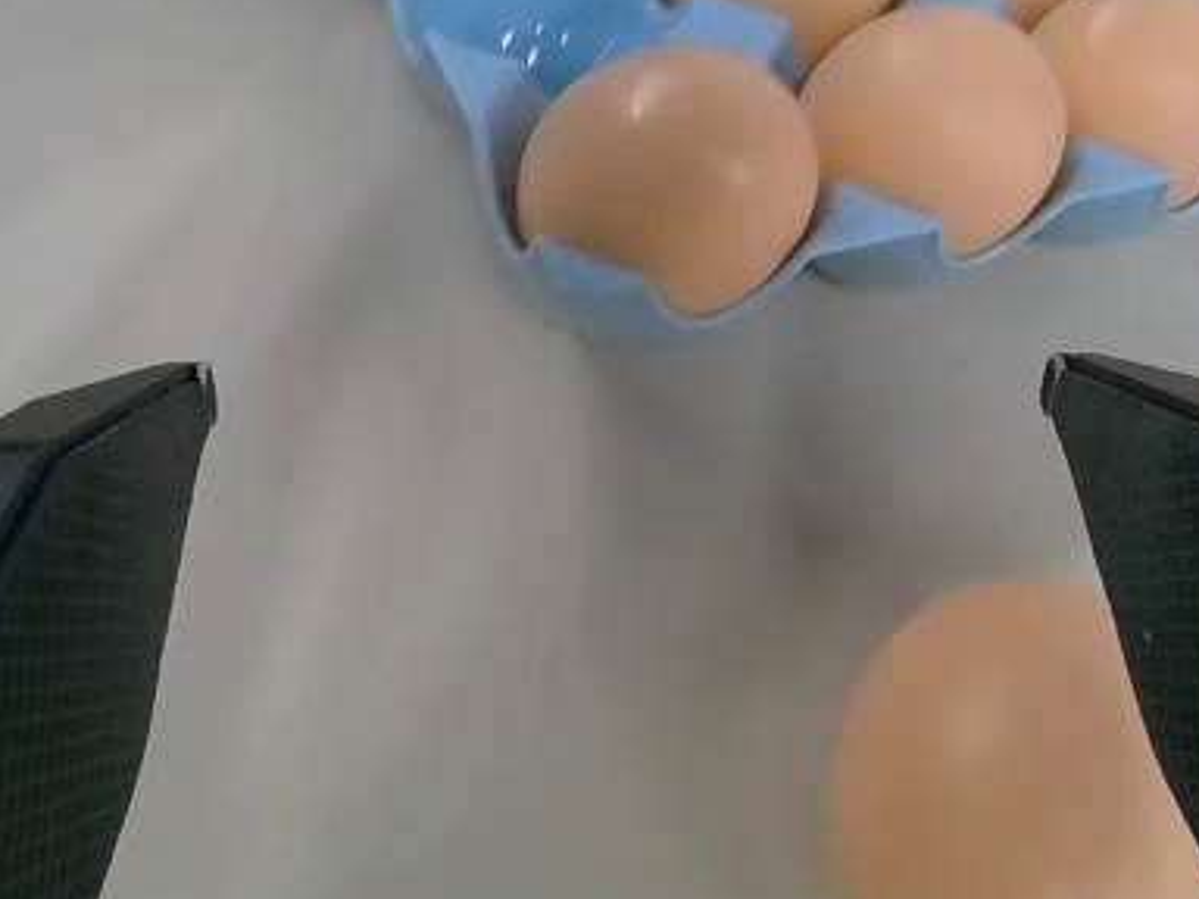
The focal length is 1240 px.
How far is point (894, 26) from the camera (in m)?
0.199
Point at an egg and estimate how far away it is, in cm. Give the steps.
Pixel: (666, 170)
Endpoints: (547, 109), (803, 226)
Span in pixels = sqrt((803 - 547)^2 + (226 - 109)^2) = 281 px
True span: about 4.1 cm
Depth = focal length * true span / span in pixels = 1240 * 4.1 / 281 = 18.1 cm
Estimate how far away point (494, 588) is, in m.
0.162
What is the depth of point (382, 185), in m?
0.218
